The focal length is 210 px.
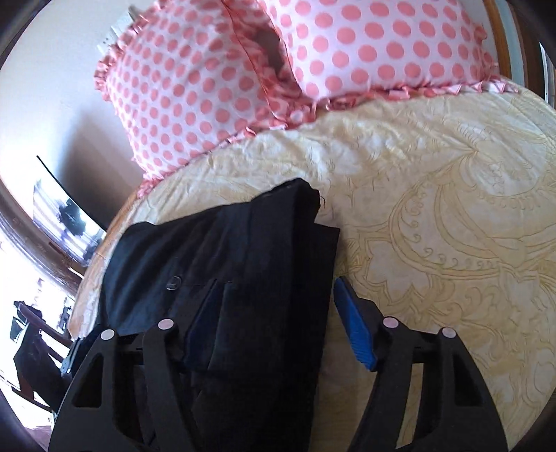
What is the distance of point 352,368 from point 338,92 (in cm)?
35.6

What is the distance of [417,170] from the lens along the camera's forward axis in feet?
0.521

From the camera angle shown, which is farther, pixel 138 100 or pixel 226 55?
pixel 138 100

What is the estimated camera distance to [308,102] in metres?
0.331

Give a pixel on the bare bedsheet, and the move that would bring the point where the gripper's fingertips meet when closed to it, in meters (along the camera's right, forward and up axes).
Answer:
[434, 226], offset (0.111, -0.006, 0.036)

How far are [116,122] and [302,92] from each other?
638mm

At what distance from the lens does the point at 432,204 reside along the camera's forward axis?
0.133 m

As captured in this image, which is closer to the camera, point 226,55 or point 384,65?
point 384,65

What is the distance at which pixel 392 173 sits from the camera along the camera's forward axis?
17.0 centimetres

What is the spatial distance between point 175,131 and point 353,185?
399mm

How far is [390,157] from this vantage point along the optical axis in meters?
0.183

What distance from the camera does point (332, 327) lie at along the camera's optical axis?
0.119 meters

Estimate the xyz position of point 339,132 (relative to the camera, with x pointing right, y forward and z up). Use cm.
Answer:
(7.9, 24.9, 11.9)

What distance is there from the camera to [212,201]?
0.286 metres

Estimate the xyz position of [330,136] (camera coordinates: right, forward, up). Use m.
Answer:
(0.068, 0.251, 0.113)

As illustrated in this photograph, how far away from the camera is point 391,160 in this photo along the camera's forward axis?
180mm

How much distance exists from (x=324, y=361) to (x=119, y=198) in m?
1.102

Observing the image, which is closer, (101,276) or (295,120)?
(295,120)
